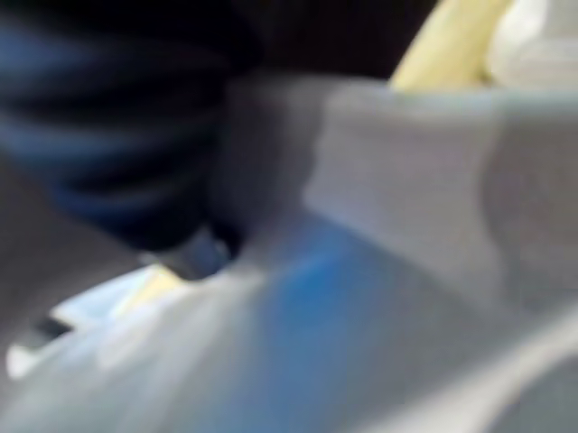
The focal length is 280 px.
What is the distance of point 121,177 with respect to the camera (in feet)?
0.20

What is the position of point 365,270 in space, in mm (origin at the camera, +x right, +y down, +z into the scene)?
(28, 12, 87)

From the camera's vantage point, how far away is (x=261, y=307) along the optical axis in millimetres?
91

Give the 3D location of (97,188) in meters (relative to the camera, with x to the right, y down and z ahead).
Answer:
(-0.038, -0.009, 0.061)

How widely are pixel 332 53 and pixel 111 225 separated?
2.62 inches

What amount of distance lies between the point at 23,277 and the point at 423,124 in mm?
126

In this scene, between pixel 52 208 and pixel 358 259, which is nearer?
pixel 52 208

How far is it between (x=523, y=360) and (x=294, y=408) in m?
0.07

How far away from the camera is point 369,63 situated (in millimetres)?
72

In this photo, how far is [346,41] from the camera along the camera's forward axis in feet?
0.22

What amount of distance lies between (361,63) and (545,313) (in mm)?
84

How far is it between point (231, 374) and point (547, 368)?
0.10 m

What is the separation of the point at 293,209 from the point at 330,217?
0.01 m

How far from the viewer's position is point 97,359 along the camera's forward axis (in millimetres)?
111

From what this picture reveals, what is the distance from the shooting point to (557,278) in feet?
0.26

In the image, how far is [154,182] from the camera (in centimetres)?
6.5

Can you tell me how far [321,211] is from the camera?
0.286ft

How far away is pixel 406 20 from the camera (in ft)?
0.23

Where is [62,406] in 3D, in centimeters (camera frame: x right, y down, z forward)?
(-7.7, 6.4, 10.3)

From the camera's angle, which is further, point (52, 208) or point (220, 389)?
point (220, 389)
